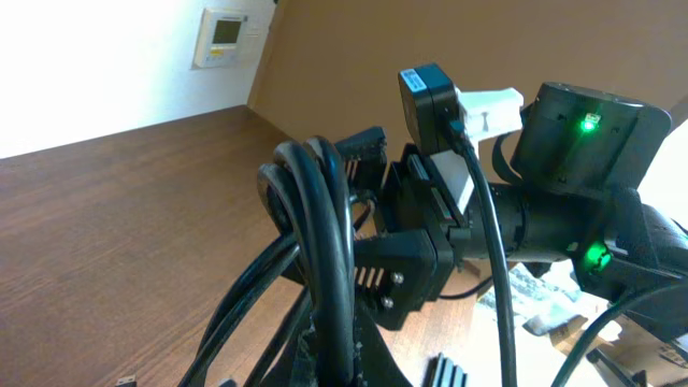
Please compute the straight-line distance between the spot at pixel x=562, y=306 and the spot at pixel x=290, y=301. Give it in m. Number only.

2.284

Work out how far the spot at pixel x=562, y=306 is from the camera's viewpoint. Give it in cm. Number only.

221.7

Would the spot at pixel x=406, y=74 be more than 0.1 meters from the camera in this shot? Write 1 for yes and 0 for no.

1

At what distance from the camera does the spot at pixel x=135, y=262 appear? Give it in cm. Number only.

50.6

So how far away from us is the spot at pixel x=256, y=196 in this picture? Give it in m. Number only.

0.737

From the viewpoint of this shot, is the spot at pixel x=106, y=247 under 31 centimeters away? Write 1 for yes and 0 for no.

0

